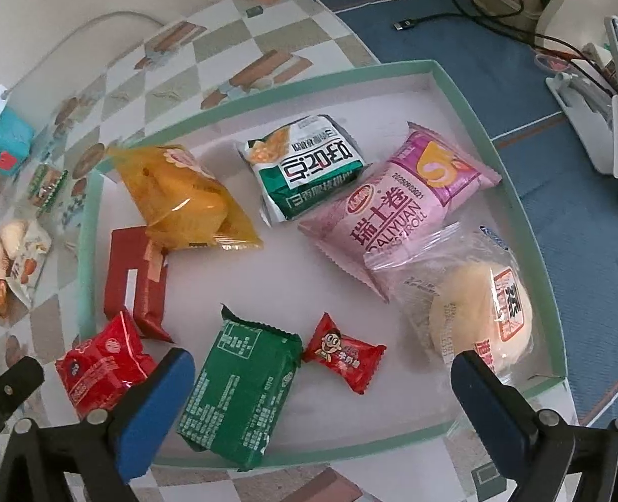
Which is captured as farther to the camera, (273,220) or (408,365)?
(273,220)

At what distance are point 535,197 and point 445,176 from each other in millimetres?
92

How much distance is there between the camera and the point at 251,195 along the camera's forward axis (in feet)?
0.675

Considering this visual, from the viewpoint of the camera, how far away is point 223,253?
197 millimetres

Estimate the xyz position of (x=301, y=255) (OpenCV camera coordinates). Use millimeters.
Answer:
(-5, 3, 187)

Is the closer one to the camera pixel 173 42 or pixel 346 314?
pixel 346 314

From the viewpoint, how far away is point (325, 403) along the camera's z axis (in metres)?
0.160

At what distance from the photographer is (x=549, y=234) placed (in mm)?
165

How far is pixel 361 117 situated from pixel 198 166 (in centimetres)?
12.1

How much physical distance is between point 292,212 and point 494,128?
0.169 m

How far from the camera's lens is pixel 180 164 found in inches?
6.59

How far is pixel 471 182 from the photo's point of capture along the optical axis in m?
0.149

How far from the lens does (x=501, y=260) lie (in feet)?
0.407

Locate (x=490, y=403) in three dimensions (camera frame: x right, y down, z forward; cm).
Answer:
(5.2, 4.4, 7.0)

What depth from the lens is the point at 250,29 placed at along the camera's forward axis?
0.909ft

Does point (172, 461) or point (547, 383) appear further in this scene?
point (172, 461)

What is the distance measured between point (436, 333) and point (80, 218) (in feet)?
1.021
